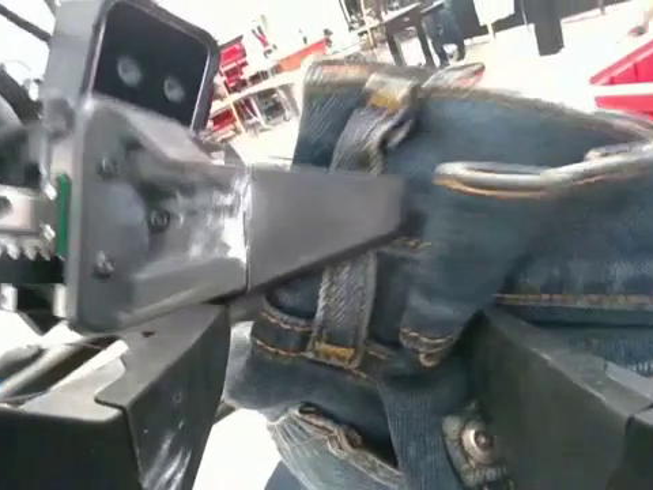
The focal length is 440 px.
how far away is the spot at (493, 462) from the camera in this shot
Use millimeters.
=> Its depth is about 98 millimeters.
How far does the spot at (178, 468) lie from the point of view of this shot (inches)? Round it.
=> I'd say 3 inches.
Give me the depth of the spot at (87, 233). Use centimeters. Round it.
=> Somewhere near 11 centimeters.
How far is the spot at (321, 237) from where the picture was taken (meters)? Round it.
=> Somewhere near 0.11 meters.
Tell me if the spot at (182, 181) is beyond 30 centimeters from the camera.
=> Nope.
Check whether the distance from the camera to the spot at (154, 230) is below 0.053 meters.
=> Nope.
